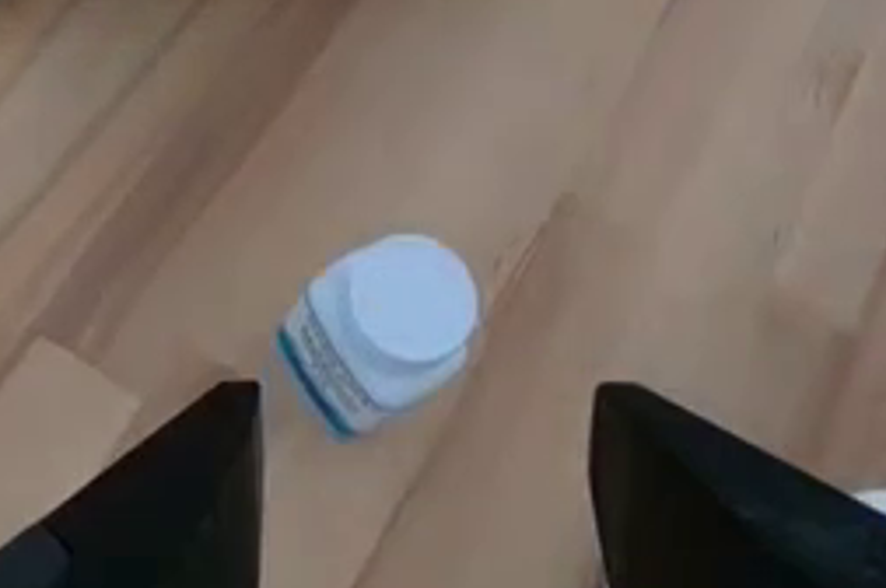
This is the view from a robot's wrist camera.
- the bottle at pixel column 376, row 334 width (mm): 48
